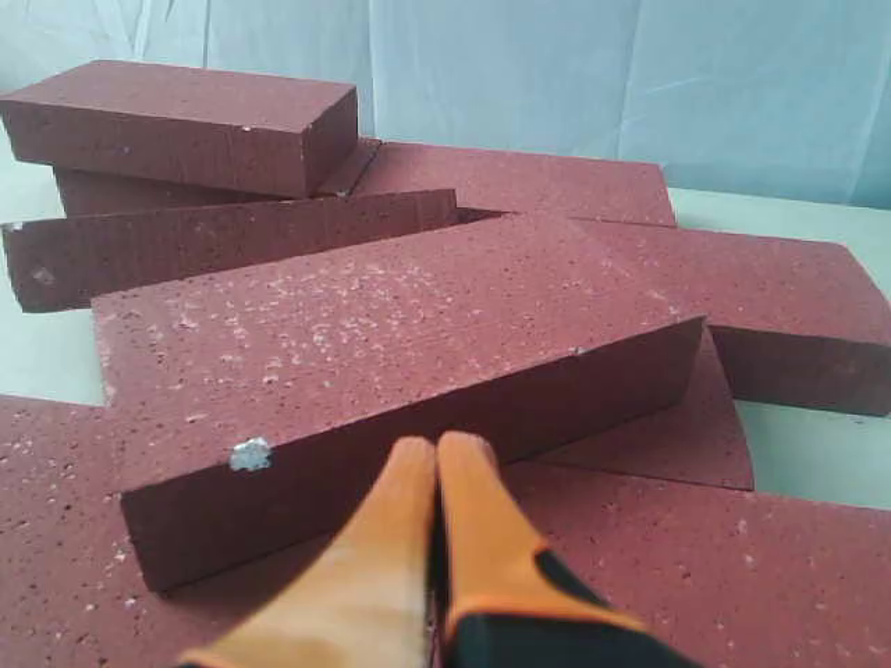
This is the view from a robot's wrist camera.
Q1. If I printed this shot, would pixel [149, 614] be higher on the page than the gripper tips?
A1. No.

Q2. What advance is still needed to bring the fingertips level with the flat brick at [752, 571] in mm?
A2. Still 100 mm.

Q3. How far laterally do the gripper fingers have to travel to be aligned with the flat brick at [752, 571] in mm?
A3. It comes to 114 mm right.

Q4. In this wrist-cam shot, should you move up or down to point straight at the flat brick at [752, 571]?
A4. Shift down, then it points at the flat brick at [752, 571].

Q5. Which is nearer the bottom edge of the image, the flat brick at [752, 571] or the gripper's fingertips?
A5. The flat brick at [752, 571] is nearer the bottom of the image than the gripper's fingertips.

